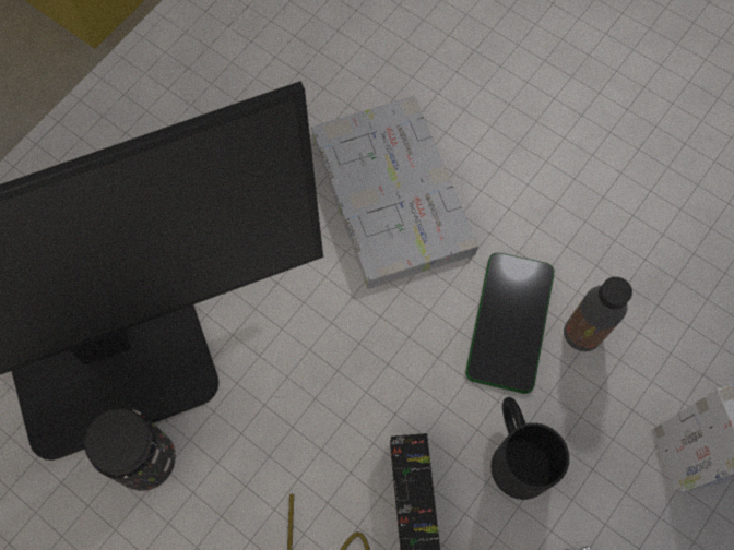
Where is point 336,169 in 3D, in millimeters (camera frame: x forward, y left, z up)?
(1046, 36, 127)

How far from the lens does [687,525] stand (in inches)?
36.55

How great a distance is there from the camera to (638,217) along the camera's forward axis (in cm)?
105.5

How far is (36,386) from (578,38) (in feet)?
2.628

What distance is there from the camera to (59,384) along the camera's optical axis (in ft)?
3.174

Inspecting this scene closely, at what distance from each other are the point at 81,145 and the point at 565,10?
65.5 centimetres

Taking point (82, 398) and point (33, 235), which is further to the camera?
point (82, 398)

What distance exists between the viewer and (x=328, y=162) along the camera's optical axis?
1049 millimetres

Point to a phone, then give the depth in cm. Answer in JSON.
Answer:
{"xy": [510, 323], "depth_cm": 99.8}

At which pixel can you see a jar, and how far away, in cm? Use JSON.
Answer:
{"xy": [129, 449], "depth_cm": 83.1}

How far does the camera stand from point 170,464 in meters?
0.924

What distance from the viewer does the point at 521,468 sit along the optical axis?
3.097 ft

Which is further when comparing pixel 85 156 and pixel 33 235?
pixel 33 235

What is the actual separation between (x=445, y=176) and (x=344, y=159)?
12.2 centimetres

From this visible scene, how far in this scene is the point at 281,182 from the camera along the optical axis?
744 mm

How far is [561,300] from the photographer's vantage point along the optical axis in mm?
1017

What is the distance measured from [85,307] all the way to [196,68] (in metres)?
0.439

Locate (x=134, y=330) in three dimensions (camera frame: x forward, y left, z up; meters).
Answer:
(0.991, 0.268, -0.064)
